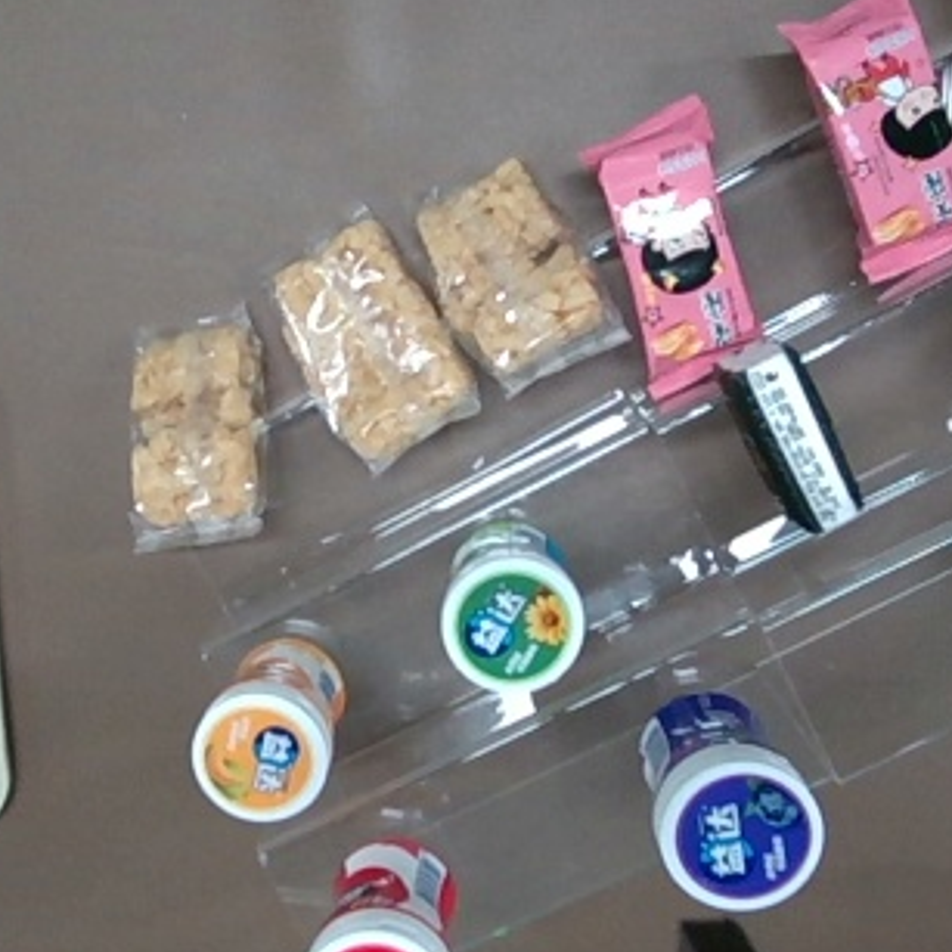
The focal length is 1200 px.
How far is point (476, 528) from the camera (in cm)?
62.0
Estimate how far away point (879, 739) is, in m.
0.626
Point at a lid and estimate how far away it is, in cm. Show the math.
Location: (258, 739)
Opposite edges: (193, 751), (330, 751)
Span in pixels = 330 - 193 = 137 px
Actual span ≈ 5.4 cm
Distance = focal length × actual span / span in pixels = 1200 × 5.4 / 137 = 47.3 cm
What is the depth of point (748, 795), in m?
0.399
